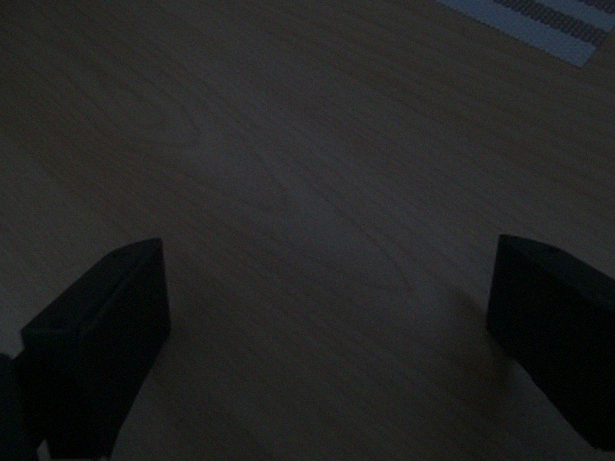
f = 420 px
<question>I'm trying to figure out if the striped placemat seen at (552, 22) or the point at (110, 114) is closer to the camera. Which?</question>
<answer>The point at (110, 114), by the look of it.</answer>
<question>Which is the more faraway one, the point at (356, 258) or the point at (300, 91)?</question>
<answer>Probably the point at (300, 91).</answer>
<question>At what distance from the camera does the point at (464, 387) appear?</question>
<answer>Estimated at 4 inches.</answer>
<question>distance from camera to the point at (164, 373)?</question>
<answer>It's roughly 4 inches from the lens.</answer>
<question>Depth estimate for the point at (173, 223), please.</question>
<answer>It's about 4 inches away.</answer>
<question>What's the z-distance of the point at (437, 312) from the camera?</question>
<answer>It's 4 inches away.</answer>
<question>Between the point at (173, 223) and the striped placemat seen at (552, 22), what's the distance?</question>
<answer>I get 6 inches.</answer>
